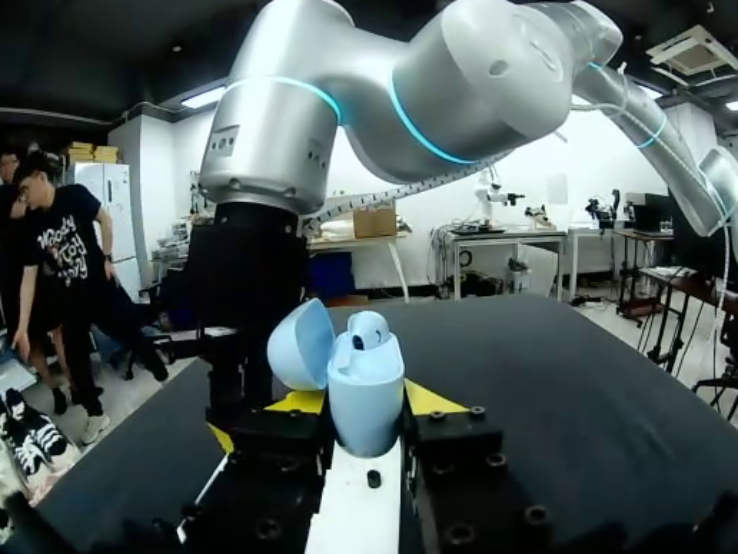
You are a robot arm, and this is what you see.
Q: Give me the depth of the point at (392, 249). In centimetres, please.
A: 273
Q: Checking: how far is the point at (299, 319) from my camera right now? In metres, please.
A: 0.10
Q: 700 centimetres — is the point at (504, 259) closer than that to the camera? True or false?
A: true
